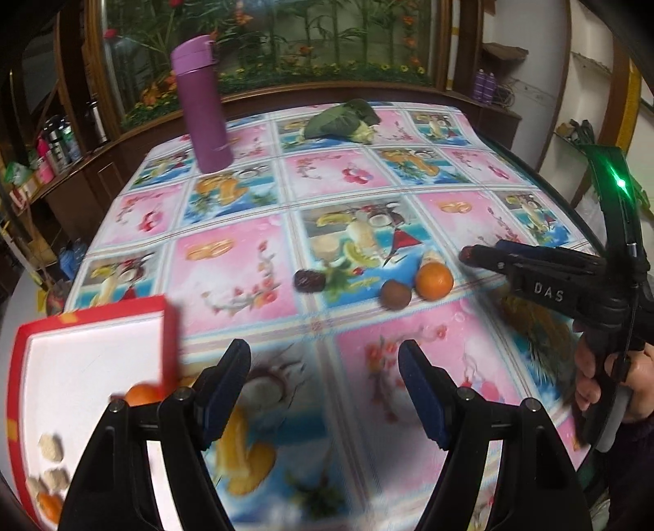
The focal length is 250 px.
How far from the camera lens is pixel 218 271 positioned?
0.22 meters

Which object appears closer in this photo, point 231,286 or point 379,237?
point 231,286

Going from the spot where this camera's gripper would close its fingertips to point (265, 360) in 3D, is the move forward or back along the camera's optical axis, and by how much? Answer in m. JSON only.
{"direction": "forward", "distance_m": 0.039}

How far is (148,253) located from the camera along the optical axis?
0.24 meters

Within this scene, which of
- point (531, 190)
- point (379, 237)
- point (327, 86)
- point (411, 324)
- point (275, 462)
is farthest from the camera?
point (327, 86)

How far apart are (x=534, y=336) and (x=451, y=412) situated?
0.18 meters

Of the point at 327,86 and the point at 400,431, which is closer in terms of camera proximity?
the point at 400,431

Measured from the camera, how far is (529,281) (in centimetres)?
11.1

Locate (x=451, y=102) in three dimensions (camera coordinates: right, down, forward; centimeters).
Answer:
(70.8, -97.6, 103.5)

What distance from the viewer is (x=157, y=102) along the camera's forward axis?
81.1 cm

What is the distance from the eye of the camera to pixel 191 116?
27.4 centimetres

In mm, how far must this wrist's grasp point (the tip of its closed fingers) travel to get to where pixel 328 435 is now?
66

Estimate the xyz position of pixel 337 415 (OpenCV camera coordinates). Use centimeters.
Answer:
(0.8, 8.9, 14.5)

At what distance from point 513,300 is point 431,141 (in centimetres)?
37.1

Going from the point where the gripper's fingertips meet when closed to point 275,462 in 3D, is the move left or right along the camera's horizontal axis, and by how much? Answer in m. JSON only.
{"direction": "left", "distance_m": 0.030}

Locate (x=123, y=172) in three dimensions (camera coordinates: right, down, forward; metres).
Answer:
(-1.086, -0.561, 0.954)

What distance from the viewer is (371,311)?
193mm

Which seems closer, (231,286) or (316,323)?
(316,323)

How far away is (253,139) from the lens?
0.41m

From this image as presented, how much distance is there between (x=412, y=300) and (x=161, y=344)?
0.20m

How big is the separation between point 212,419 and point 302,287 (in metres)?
0.14

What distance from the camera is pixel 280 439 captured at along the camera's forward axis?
13.5 cm

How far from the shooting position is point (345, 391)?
155 millimetres

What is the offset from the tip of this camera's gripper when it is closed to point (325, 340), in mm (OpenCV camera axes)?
(1, 11, 49)

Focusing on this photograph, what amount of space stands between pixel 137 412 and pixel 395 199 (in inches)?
11.91

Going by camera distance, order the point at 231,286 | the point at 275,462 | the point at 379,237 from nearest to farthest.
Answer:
1. the point at 275,462
2. the point at 231,286
3. the point at 379,237

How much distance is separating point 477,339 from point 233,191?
1.061 feet
